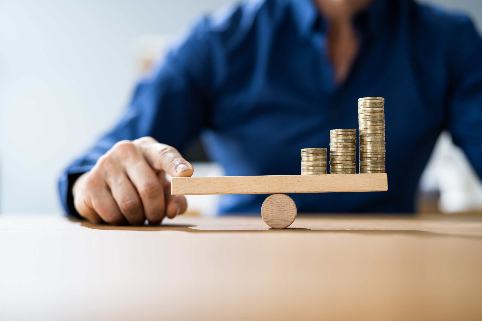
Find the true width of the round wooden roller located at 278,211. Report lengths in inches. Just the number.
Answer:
1.3
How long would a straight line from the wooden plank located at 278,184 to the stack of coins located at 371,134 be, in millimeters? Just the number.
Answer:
98
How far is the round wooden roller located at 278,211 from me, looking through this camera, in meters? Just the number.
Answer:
0.483
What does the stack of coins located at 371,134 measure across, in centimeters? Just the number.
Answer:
2.2
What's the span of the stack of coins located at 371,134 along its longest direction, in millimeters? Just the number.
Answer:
69
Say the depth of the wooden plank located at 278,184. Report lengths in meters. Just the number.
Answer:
0.475
